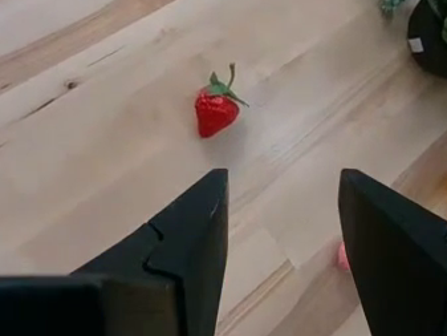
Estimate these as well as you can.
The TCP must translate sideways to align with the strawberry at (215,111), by 0.037 metres left.
